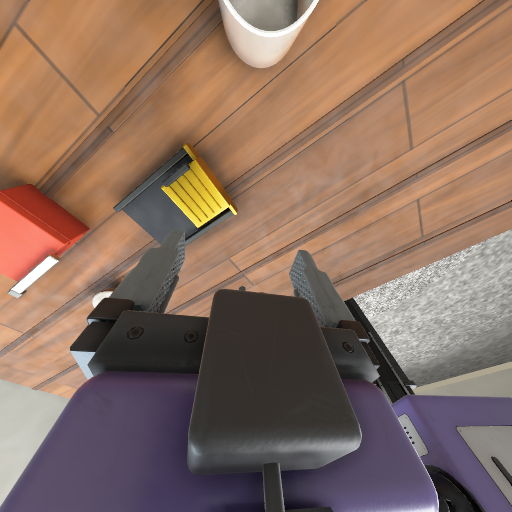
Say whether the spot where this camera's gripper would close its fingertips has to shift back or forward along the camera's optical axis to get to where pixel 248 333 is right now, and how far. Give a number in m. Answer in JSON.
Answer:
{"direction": "back", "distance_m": 0.114}

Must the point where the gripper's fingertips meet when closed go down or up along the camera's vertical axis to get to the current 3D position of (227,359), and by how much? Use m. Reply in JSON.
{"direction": "down", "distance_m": 0.023}

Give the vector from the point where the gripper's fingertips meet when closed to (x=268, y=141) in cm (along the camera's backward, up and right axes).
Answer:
(-10.1, 16.2, 3.0)

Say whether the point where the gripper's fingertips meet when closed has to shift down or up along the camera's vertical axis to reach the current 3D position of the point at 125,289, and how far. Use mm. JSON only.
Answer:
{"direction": "down", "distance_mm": 17}

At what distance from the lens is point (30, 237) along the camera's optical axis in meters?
0.258

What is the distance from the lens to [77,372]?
0.567m

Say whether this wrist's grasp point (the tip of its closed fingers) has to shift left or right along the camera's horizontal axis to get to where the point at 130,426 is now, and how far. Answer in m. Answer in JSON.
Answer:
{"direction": "left", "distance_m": 0.017}

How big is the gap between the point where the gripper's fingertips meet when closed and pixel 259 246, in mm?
197

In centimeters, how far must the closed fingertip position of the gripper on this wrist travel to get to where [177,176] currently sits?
14.1

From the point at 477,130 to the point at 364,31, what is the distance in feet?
0.729

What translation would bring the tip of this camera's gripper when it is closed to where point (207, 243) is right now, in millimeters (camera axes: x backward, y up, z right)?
(-185, 22, -79)

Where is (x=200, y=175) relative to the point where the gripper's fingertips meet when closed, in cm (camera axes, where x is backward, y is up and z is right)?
(-7.1, 10.0, -5.8)

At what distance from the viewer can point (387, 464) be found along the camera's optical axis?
0.150 ft

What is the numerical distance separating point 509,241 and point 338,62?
2144 millimetres

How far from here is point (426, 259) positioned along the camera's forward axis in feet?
1.301

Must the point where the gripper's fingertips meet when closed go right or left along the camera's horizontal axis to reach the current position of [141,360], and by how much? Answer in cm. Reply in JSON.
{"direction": "left", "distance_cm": 2.2}

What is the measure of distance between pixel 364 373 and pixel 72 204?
0.420 m

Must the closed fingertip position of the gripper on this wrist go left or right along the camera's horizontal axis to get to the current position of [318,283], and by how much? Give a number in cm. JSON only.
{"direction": "right", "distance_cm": 5.4}

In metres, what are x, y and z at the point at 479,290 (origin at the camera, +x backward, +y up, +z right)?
(-1.655, -0.315, 2.038)

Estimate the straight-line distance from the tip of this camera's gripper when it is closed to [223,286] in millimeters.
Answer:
260
